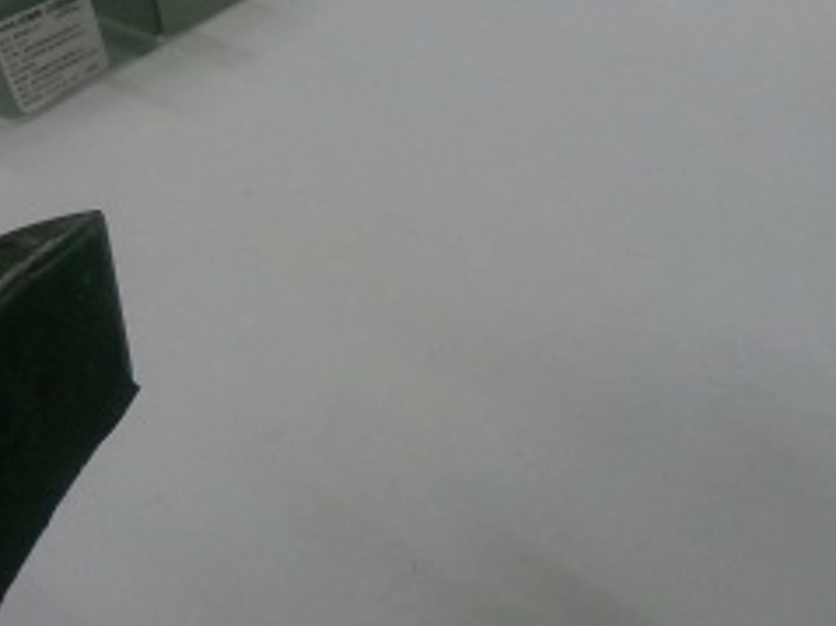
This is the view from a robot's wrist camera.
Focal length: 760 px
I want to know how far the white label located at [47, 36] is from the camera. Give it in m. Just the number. 0.230
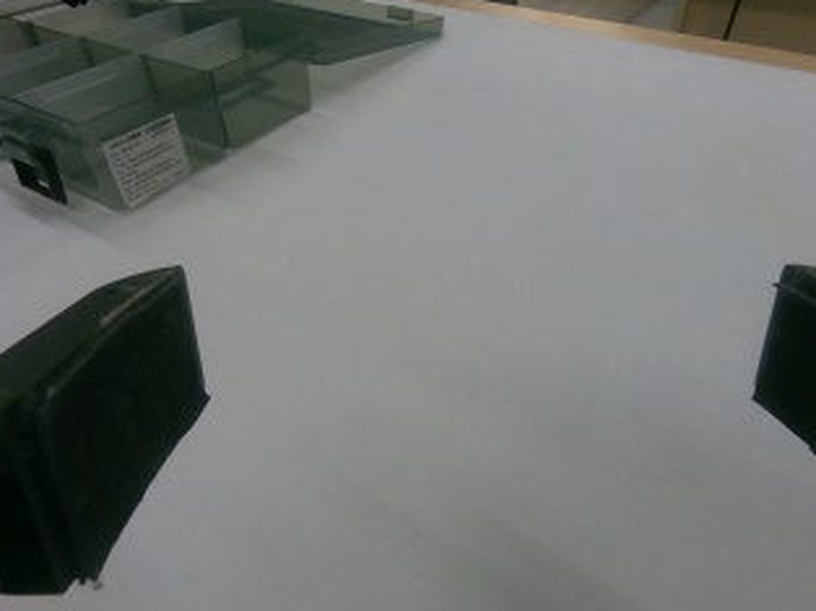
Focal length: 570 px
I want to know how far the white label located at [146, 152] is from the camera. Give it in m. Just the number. 0.235
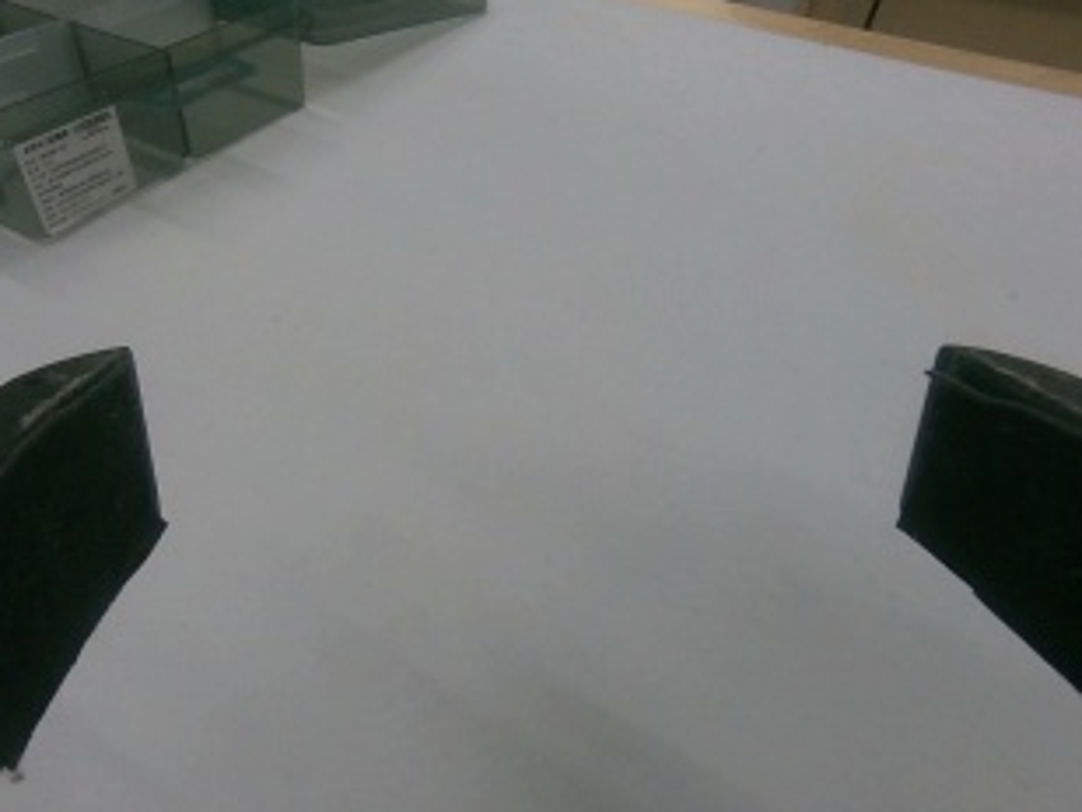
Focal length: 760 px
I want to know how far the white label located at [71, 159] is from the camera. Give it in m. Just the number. 0.228
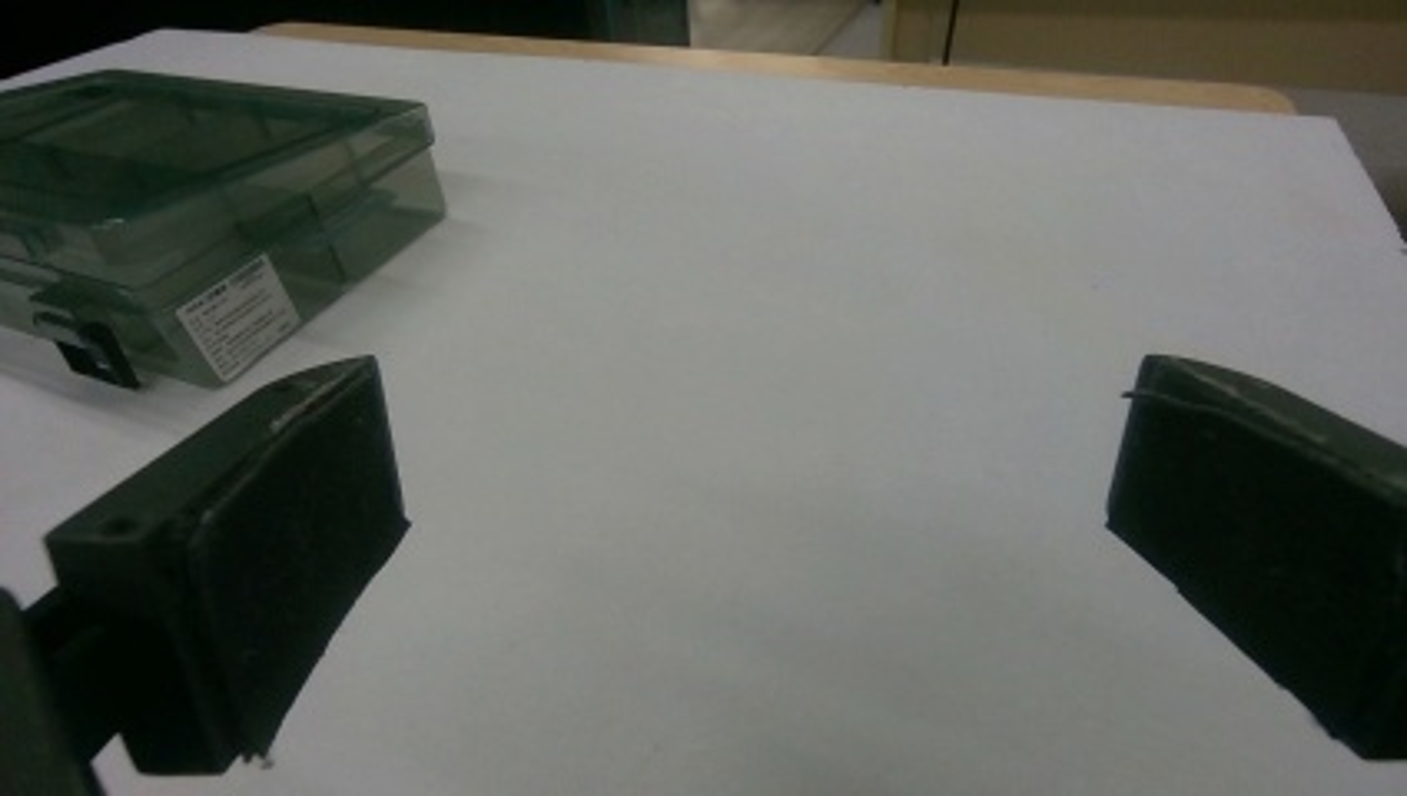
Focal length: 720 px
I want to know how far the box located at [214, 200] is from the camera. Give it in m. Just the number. 0.235
